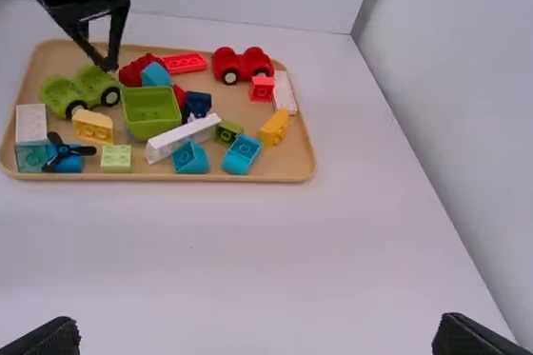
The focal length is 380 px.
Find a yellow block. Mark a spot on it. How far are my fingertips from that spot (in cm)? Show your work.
Where the fingertips would meet: at (259, 336), depth ≈ 9.5 cm
Yellow block: at (91, 126), depth ≈ 43.8 cm
Ahead = object depth - fingertip depth = 43.8 - 9.5 = 34.3 cm
Right of the fingertips ≈ -19.6 cm
Down from the fingertips ≈ -12.1 cm
Straight-line distance = √(ahead² + right² + down²) = √(34.3² + (-19.6)² + (-12.1)²) = 41.3 cm
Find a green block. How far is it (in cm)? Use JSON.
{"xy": [227, 130], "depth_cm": 48.2}
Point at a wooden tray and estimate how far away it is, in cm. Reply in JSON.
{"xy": [288, 162], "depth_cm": 50.3}
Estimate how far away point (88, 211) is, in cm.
40.1
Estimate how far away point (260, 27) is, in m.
0.718
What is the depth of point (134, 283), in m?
0.365
